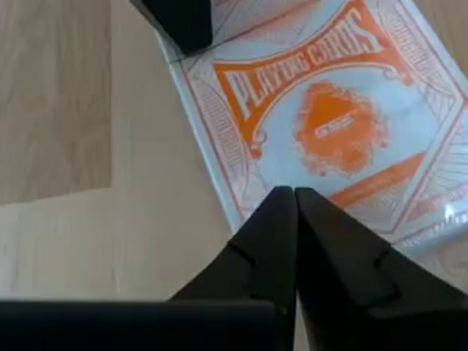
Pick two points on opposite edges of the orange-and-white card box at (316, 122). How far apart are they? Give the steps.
Actual size ≈ 6.7 cm
Edge pixels: (213, 179), (447, 51)
Apparent size = √((447 − 213)² + (179 − 51)²) = 267 px
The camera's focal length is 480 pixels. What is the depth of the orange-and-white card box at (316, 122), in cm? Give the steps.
Distance from the camera = focal length × actual size ÷ apparent size = 480 × 6.7 ÷ 267 = 12.0 cm
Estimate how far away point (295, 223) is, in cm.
8.6
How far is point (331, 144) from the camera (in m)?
0.115
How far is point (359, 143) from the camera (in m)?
0.114
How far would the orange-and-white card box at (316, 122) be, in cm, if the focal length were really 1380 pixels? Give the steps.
Distance from the camera = focal length × actual size ÷ apparent size = 1380 × 6.7 ÷ 267 = 34.6 cm
